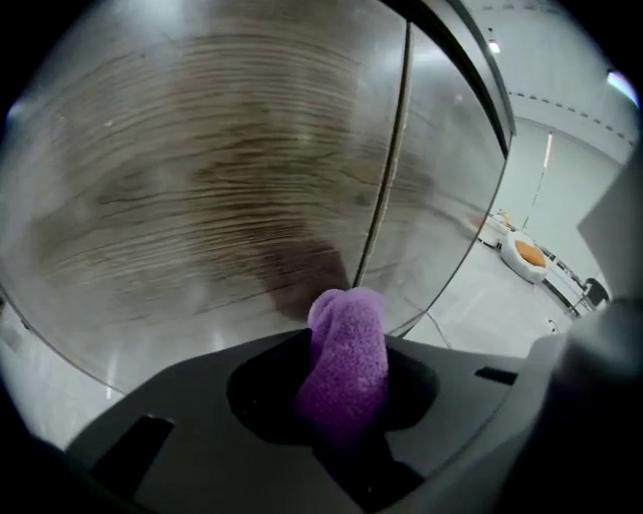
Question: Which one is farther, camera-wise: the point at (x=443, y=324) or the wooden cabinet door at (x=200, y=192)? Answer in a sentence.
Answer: In this photo, of the point at (x=443, y=324) and the wooden cabinet door at (x=200, y=192), the more distant one is the point at (x=443, y=324).

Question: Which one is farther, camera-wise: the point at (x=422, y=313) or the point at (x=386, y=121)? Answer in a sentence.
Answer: In this photo, of the point at (x=422, y=313) and the point at (x=386, y=121), the more distant one is the point at (x=422, y=313).

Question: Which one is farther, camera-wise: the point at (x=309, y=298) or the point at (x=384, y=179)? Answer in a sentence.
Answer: In this photo, of the point at (x=309, y=298) and the point at (x=384, y=179), the more distant one is the point at (x=309, y=298).

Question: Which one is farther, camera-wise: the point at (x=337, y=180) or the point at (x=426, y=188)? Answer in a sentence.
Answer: In this photo, of the point at (x=337, y=180) and the point at (x=426, y=188), the more distant one is the point at (x=426, y=188).

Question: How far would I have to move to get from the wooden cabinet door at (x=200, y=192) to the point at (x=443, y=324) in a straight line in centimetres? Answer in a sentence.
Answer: The direct distance between the wooden cabinet door at (x=200, y=192) and the point at (x=443, y=324) works out to 91.8cm.

